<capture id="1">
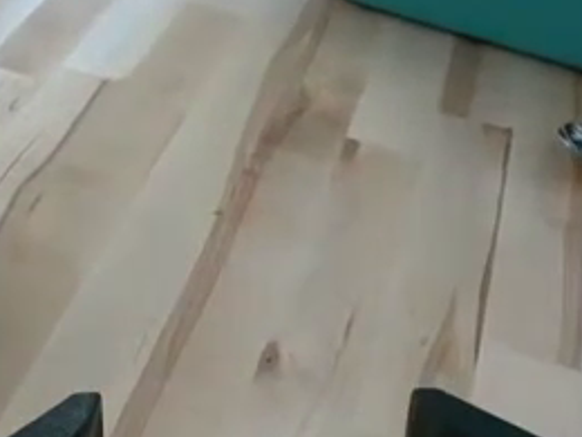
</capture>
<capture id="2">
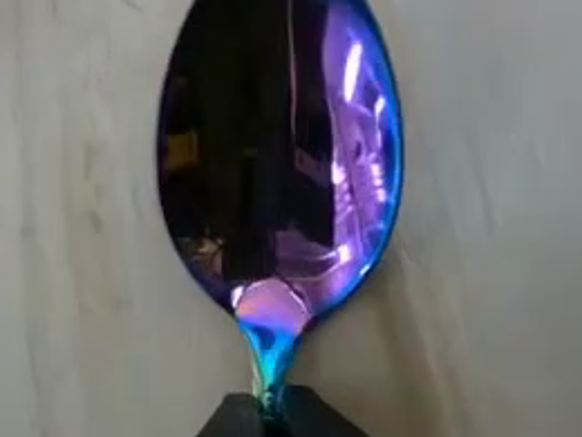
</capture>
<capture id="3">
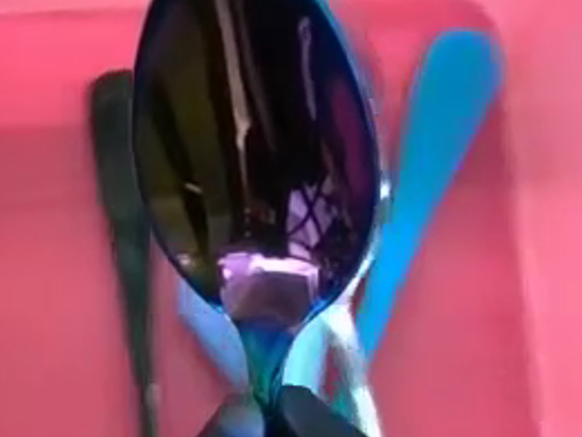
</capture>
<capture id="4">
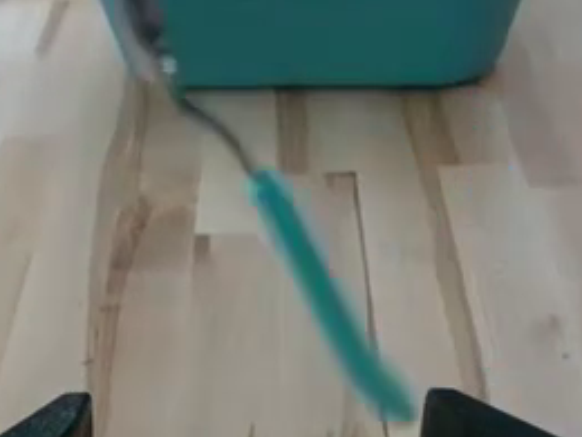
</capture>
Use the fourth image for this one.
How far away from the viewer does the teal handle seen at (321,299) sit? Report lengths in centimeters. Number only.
33.8
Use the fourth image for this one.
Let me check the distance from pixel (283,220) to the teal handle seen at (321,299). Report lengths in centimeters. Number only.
5.9
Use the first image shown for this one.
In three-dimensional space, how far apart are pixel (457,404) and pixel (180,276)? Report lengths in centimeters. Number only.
23.7
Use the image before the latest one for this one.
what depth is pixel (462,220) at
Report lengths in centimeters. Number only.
19.9
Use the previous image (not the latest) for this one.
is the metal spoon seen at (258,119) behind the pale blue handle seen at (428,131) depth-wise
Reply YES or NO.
NO
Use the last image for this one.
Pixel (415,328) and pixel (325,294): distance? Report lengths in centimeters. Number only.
4.3
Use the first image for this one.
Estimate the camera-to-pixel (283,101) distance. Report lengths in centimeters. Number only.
42.8
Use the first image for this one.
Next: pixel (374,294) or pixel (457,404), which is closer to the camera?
pixel (457,404)
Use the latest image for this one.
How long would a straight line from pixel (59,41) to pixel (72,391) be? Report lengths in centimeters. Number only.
31.4
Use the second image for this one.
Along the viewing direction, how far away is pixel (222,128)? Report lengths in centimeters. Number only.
10.7
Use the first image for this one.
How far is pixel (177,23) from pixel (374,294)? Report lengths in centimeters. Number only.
24.0
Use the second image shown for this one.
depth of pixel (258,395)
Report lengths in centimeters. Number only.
10.4
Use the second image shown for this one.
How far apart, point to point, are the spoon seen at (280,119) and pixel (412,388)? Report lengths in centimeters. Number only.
4.3
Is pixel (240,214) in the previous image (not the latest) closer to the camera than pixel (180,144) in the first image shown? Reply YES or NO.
YES
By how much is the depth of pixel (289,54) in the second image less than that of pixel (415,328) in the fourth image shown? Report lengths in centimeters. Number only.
22.5
